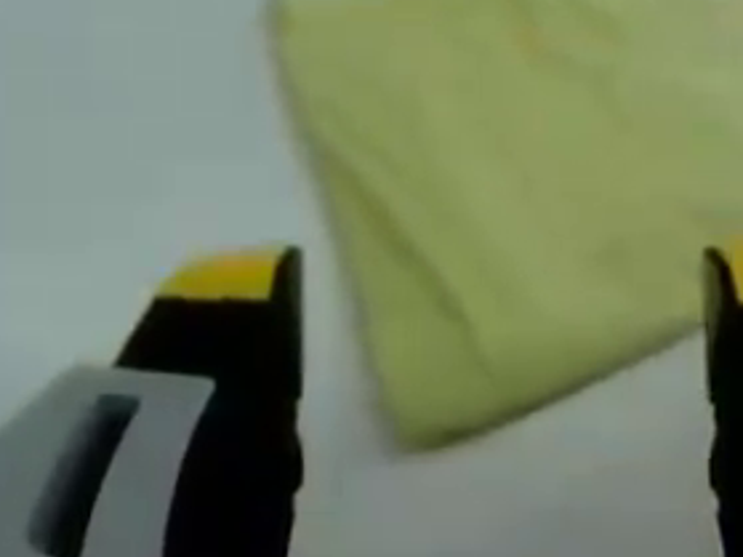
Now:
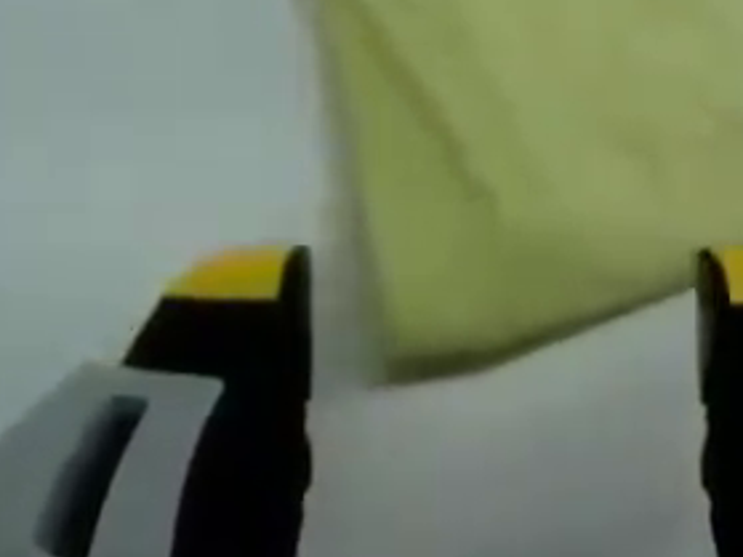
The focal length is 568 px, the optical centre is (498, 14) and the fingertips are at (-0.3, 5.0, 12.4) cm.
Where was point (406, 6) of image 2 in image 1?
[391, 165]
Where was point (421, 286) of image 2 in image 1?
[414, 378]
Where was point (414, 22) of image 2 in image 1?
[399, 178]
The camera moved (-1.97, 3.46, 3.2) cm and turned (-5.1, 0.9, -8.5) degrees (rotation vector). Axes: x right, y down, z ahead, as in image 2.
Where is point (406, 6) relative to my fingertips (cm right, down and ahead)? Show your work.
Match in image 1: (391, 165)
Lens distortion: small
Corrected for the turn = (391, 165) rotated by (5.1, -0.9, 8.5) degrees = (367, 95)
Shift in y = 95 - 6 = 89 px
Pixels from centre = 95 - 14 = 81 px
Depth = (focal length * move down - pixels from centre * move ahead) / shift = (568 * 3.46 - 81 * 3.2) / 89 = (1965.28 - 259.2) / 89 = 1706.08 / 89 = 19.2 cm
Right of the camera = (x - centre x) * depth / focal length = (406 - 498) * 19.2 / 568 = -3.1 cm
Down from the camera = (y - centre y) * depth / focal length = (6 - 14) * 19.2 / 568 = -0.3 cm
Offset = (right, down, depth) - fingertips = (-3.1, -0.3, 19.2) - (-0.3, 5.0, 12.4) = (-2.8, -5.3, 6.8) cm
Is that point where the fingertips would close? no
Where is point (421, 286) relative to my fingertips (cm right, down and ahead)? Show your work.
Match in image 1: (414, 378)
Lens distortion: too large to triangulate
Estimated depth ≈ 12.7 cm
Right of the camera ≈ -1.9 cm
Down from the camera ≈ 6.7 cm
Offset = (right, down, depth) - fingertips = (-1.9, 6.7, 12.7) - (-0.3, 5.0, 12.4) = (-1.6, 1.7, 0.3) cm
Is that point where the fingertips would close? maybe
